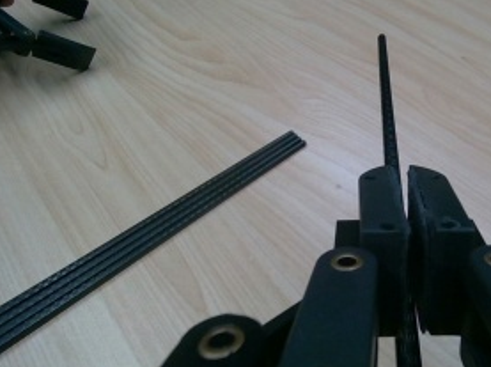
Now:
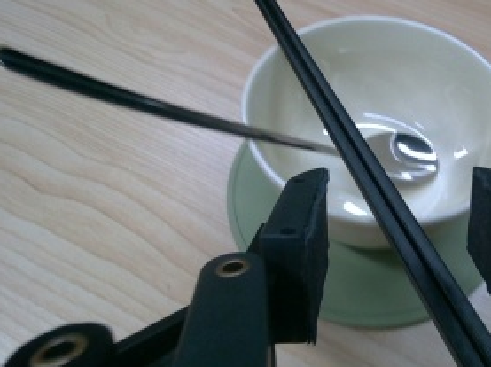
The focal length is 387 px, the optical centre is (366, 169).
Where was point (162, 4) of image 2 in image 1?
[467, 84]
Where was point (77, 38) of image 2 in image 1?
[404, 109]
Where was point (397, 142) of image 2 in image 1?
out of view
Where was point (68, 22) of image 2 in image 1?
[393, 93]
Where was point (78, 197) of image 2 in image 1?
hidden
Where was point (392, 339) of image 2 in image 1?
out of view
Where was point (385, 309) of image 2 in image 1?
out of view
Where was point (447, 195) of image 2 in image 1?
out of view
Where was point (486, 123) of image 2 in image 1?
out of view
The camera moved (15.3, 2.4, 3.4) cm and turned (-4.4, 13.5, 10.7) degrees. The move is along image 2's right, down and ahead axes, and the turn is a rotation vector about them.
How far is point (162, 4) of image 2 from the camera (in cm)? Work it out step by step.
Same point in image 1: (467, 84)
Lens distortion: small
Corrected for the turn = (467, 84) rotated by (4.4, -13.5, -10.7) degrees = (355, 46)
Shift in x = 355 - 162 = 193 px
Pixels from centre = 355 - 366 = -11 px
Depth = (focal length * move right - pixels from centre * move ahead) / shift = (387 * 15.3 - (-11) * 3.4) / 193 = (5921.1 - (-37.4)) / 193 = 5958.5 / 193 = 30.9 cm
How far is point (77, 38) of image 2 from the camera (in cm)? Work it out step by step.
Same point in image 1: (404, 109)
Lens distortion: small
Corrected for the turn = (404, 109) rotated by (4.4, -13.5, -10.7) degrees = (298, 80)
Shift in x = 298 - 77 = 221 px
Pixels from centre = 298 - 366 = -68 px
Depth = (focal length * move right - pixels from centre * move ahead) / shift = (387 * 15.3 - (-68) * 3.4) / 221 = (5921.1 - (-231.2)) / 221 = 6152.3 / 221 = 27.8 cm
